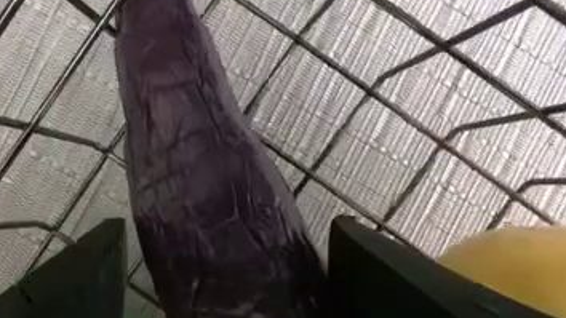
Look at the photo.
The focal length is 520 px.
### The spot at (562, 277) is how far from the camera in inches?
Looks like 3.8 in.

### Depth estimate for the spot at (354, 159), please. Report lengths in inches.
Roughly 6.9 in from the viewpoint.

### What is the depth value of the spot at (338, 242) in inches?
It's 4.0 in away.

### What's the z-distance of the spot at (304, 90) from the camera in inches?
It's about 6.7 in away.

